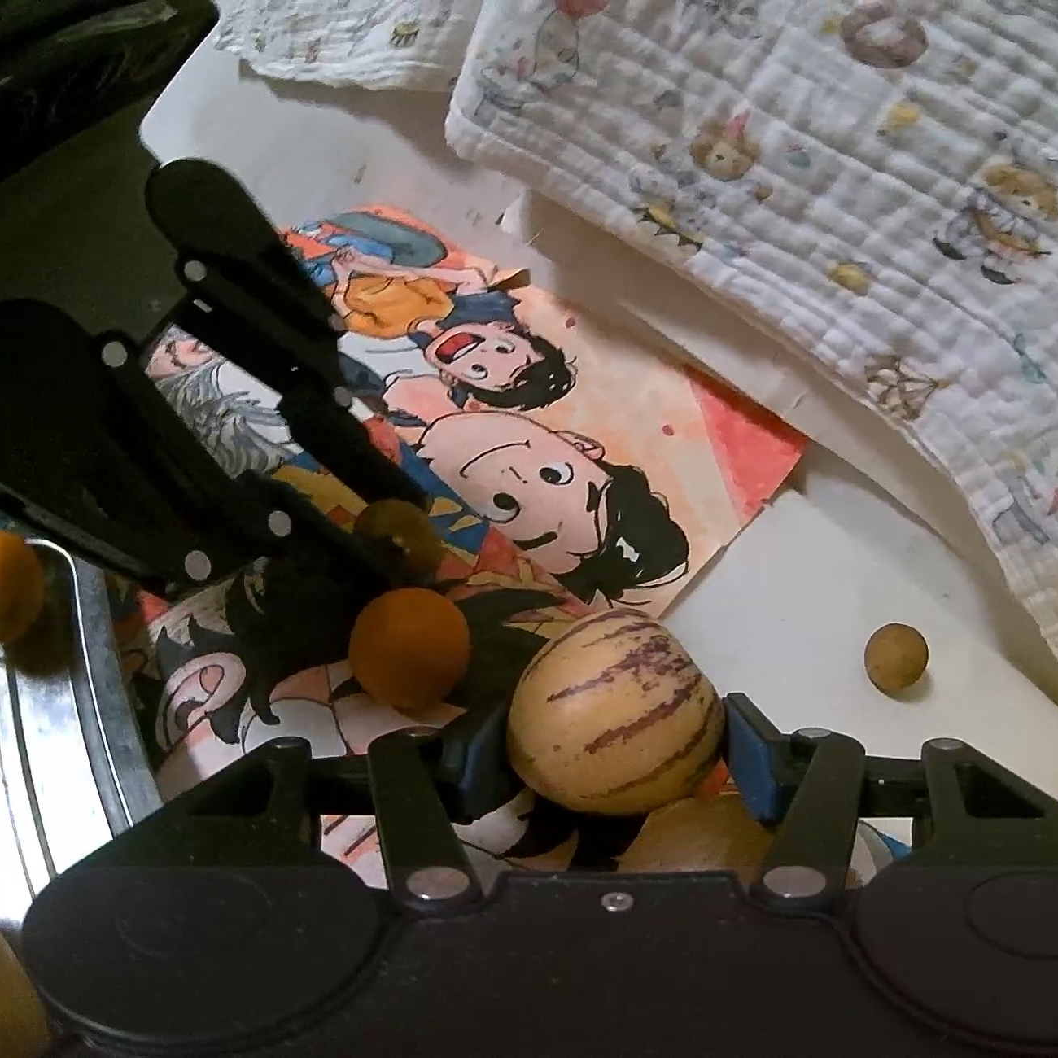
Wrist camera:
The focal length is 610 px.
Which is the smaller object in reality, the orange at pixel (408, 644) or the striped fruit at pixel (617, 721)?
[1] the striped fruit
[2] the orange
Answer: 2
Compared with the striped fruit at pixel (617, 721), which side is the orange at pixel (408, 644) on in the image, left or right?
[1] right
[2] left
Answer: 2
